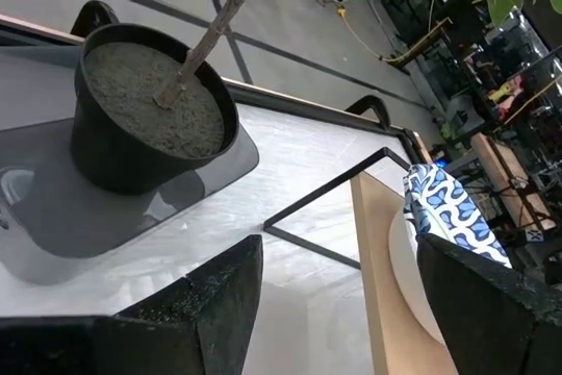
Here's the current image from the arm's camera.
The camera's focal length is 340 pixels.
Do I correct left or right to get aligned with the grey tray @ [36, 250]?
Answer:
Left
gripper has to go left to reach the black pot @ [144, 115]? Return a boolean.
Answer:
True
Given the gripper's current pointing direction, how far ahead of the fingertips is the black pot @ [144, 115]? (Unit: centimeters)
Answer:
15.1 centimeters
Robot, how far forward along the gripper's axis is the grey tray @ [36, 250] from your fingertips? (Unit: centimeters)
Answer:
6.5 centimeters
